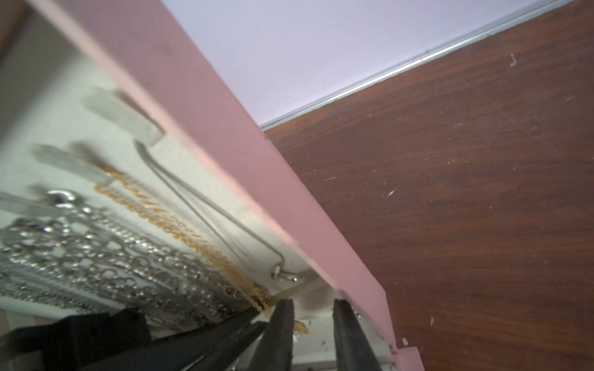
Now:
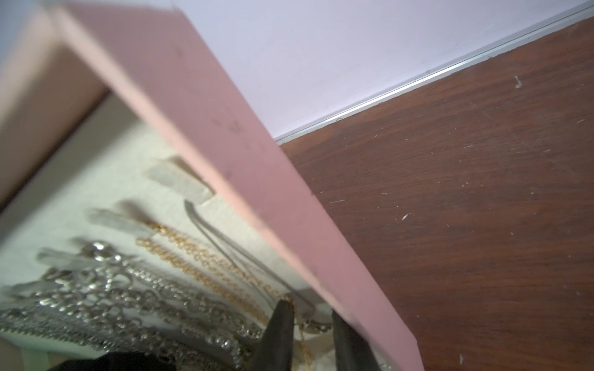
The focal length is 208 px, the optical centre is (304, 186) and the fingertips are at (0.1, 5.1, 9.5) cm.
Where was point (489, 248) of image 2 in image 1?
[467, 221]
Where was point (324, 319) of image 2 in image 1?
[294, 269]
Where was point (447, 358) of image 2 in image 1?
[419, 320]
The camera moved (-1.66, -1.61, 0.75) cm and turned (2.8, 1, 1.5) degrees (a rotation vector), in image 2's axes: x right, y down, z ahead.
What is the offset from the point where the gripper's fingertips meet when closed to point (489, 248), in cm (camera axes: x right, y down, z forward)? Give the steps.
Match in image 1: (467, 221)
Lens distortion: small
Corrected for the turn = (467, 221) rotated by (-2.8, -1, -1.5) degrees = (464, 227)
Disparity in x = 464 - 489 = -25 px
Pixels from centre = 464 - 304 = 160 px
Depth = (focal length × move right - pixels from centre × move ahead) / disparity = (208 × (-1.66) - 160 × 0.75) / (-25) = (-345.28 - 120) / (-25) = -465.28 / (-25) = 18.6 cm
Right of the camera ≈ 16.5 cm
Down from the camera ≈ 5.2 cm
Offset = (right, down, depth) - fingertips = (16.5, 5.2, 18.6) - (0.1, 5.1, 9.5) = (16.4, 0.1, 9.1) cm
Is that point where the fingertips would close? no
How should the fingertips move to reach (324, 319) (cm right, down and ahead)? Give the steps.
Match in image 1: (294, 269)
Lens distortion: small
Corrected for the turn = (294, 269) rotated by (-2.8, -1, -1.5) degrees = (292, 281)
Disparity in y = 281 - 319 = -38 px
Pixels from centre = 281 - 186 = 95 px
Depth = (focal length × move down - pixels from centre × move ahead) / disparity = (208 × (-1.61) - 95 × 0.75) / (-38) = (-334.88 - 71.25) / (-38) = -406.13 / (-38) = 10.7 cm
Right of the camera ≈ 1.0 cm
Down from the camera ≈ 6.4 cm
Offset = (right, down, depth) - fingertips = (1.0, 6.4, 10.7) - (0.1, 5.1, 9.5) = (0.9, 1.3, 1.2) cm
Is that point where the fingertips would close? maybe
